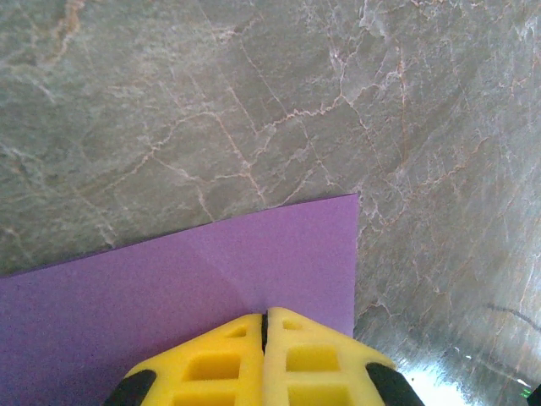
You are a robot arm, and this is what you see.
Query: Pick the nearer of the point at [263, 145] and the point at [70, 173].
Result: The point at [70, 173]
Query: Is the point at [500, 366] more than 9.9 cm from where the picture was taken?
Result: Yes
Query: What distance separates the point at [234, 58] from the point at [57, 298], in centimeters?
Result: 6.2 cm
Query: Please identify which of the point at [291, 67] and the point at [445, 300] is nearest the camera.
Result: The point at [291, 67]
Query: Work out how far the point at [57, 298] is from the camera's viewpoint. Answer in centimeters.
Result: 6.1 cm
